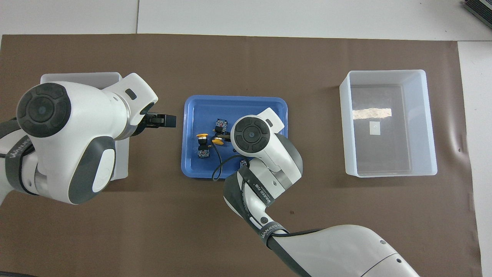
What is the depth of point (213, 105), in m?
0.893
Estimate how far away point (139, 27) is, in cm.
93.4
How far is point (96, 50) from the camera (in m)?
0.924
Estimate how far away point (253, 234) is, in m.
0.844
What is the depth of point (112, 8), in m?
0.944
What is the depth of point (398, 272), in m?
0.352
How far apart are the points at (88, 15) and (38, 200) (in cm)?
65.1
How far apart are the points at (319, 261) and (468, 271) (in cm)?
75.3
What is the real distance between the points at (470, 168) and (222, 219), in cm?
83.0
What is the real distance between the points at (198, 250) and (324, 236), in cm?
53.3
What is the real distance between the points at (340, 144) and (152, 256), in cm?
70.4
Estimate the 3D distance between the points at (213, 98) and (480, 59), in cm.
94.8
